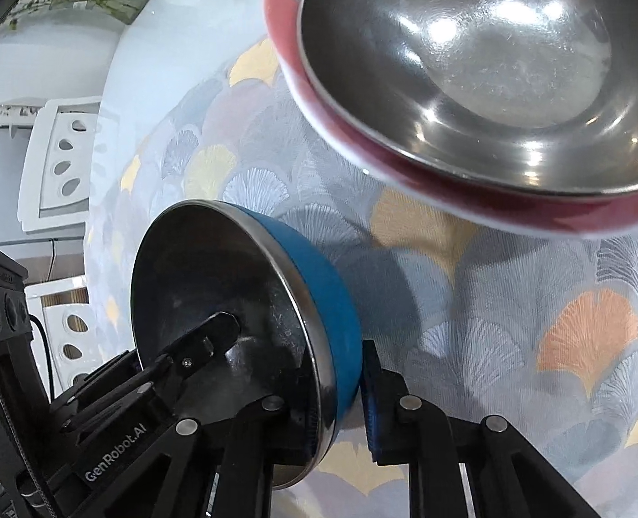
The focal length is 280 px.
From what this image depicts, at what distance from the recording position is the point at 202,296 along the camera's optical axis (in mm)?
152

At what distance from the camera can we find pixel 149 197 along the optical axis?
0.22 m

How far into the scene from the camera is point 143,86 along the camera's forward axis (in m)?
0.26

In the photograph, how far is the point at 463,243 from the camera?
0.11 meters

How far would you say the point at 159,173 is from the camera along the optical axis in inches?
8.51

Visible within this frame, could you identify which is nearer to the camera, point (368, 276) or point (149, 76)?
point (368, 276)

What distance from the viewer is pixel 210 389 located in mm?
139

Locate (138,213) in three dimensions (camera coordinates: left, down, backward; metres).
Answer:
(0.179, -0.047, -0.234)

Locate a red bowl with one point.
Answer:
(505, 210)

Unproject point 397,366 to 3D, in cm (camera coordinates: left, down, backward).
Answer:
(-3.7, 5.2, -12.4)

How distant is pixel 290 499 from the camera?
16.3 centimetres

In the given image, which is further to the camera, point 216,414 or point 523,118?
point 216,414

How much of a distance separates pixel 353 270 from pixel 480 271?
6.0cm

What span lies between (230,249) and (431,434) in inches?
4.65

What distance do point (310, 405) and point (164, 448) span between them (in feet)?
0.15

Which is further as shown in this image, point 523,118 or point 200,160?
point 200,160

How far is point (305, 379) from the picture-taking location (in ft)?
0.28

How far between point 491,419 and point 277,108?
18.5 centimetres
